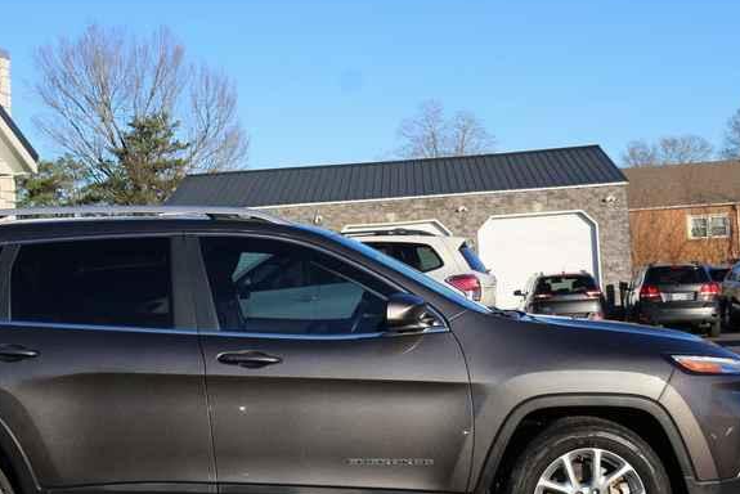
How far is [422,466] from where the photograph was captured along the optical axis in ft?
18.7

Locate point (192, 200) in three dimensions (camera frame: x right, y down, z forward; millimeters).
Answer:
(-6183, -1629, 40786)

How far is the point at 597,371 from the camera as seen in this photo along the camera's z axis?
5.83 meters

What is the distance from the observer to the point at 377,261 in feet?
19.7

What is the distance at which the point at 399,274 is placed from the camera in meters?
5.95

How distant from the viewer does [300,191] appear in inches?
1536

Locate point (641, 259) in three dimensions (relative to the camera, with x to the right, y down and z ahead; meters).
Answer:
(11.44, 0.49, 51.44)

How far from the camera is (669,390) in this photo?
19.3ft

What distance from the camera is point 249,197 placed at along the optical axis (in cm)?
3945

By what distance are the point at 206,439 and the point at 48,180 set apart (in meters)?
41.2

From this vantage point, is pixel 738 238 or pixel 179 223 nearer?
pixel 179 223

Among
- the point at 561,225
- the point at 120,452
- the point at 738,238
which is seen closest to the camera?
the point at 120,452

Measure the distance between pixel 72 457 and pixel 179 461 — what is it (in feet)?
1.72

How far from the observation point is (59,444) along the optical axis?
18.5ft

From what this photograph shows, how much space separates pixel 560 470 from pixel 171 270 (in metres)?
2.13

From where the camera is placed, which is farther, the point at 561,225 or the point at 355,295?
the point at 561,225

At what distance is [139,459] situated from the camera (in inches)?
223

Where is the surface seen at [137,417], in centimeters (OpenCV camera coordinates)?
(-112, 82, 566)

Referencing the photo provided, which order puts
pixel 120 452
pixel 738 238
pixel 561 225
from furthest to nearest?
pixel 738 238
pixel 561 225
pixel 120 452

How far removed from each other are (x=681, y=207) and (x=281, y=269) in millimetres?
46670

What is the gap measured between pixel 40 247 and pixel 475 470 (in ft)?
8.03

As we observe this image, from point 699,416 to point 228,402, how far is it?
89.1 inches

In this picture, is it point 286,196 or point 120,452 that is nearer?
point 120,452
